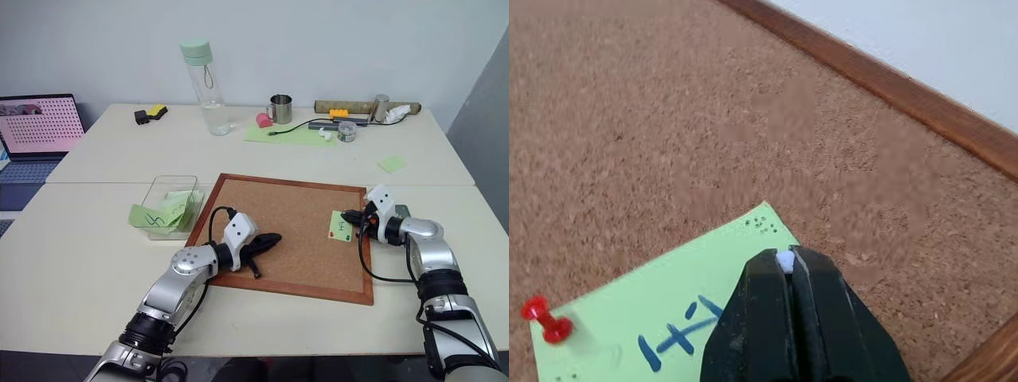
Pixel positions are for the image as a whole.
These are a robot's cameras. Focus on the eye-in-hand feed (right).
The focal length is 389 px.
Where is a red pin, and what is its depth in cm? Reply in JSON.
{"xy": [549, 321], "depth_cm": 9.9}
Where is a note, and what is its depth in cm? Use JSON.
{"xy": [635, 361], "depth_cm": 9.7}
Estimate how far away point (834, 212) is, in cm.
12.2
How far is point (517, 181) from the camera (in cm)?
14.1
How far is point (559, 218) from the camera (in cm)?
12.9
